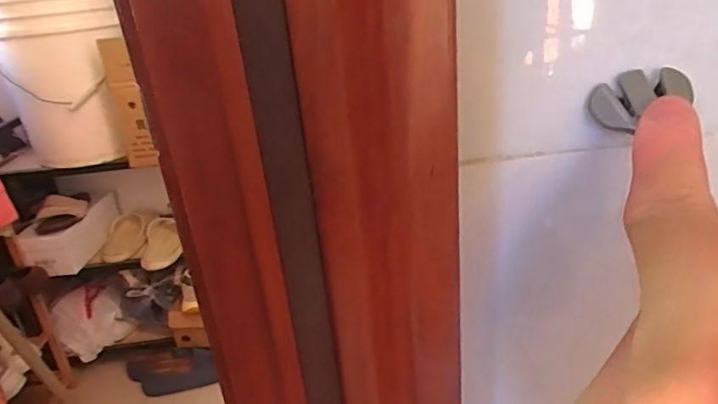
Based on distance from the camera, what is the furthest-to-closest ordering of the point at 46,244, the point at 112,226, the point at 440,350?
the point at 112,226, the point at 46,244, the point at 440,350

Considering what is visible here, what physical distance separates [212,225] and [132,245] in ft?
4.51

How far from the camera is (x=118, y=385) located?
1.42 metres

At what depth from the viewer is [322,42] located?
0.470ft

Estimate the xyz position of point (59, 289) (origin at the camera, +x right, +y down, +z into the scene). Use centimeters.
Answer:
(-77.0, 22.6, 129.6)

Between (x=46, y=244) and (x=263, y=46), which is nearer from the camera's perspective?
(x=263, y=46)

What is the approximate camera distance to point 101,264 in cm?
136.7

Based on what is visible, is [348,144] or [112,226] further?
[112,226]

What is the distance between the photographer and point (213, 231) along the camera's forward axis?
16.5 centimetres

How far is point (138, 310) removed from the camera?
148.3cm

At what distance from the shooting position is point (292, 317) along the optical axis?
181 millimetres

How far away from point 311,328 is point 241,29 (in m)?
0.11

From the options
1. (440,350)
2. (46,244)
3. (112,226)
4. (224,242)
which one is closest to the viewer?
(224,242)

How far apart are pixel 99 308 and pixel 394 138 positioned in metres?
1.49

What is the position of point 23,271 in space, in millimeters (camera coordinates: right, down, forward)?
(-777, 160, 1165)

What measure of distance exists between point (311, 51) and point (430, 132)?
4.2 cm

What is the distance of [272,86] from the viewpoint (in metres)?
0.15

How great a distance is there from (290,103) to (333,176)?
2.7 centimetres

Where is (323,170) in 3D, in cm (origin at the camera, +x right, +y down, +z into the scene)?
(-1.1, -1.0, 16.0)

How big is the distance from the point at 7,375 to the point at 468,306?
1233 millimetres

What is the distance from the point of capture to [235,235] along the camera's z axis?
0.17 metres

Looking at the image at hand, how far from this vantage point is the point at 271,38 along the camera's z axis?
14.1 centimetres

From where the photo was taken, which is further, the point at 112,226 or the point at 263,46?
the point at 112,226
